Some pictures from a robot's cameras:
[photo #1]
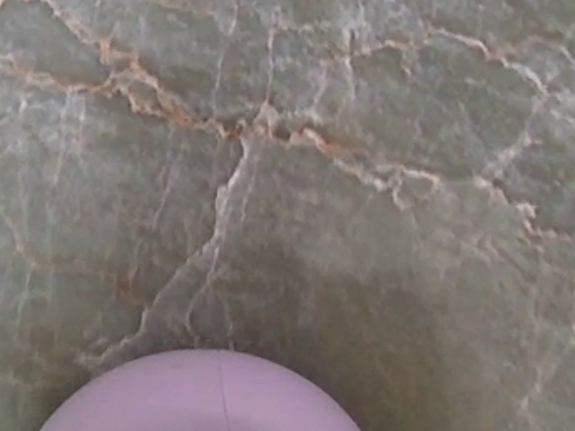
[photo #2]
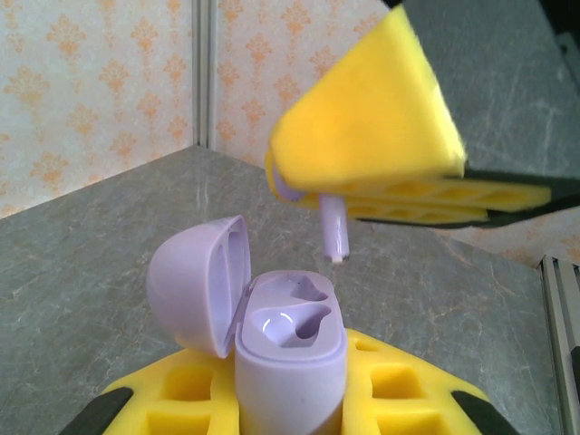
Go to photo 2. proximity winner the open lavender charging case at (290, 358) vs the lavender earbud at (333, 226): the open lavender charging case
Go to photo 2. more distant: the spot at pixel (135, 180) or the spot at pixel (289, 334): the spot at pixel (135, 180)
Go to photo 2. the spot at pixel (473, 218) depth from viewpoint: 10.4 cm
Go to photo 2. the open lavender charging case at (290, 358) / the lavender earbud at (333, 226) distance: 3.2 cm
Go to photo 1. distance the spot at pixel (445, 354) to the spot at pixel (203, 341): 3.5 cm
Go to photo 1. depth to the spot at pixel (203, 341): 9.2 cm
